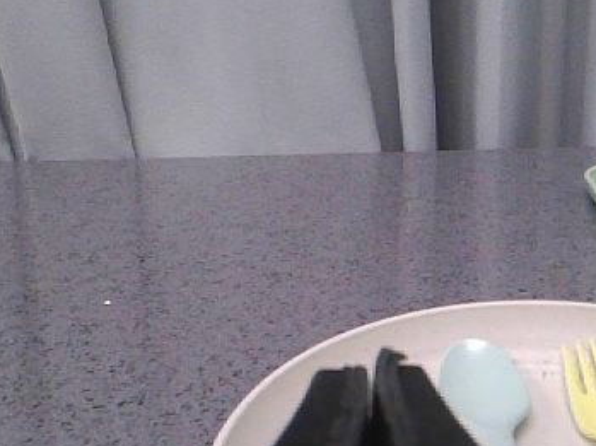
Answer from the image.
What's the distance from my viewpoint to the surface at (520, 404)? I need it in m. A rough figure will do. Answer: 0.29 m
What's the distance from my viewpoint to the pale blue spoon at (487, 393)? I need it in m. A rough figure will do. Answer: 0.29 m
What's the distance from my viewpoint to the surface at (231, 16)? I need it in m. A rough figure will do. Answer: 0.63 m
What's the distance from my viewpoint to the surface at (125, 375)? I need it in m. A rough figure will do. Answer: 0.34 m
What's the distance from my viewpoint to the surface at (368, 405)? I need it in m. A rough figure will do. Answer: 0.11 m
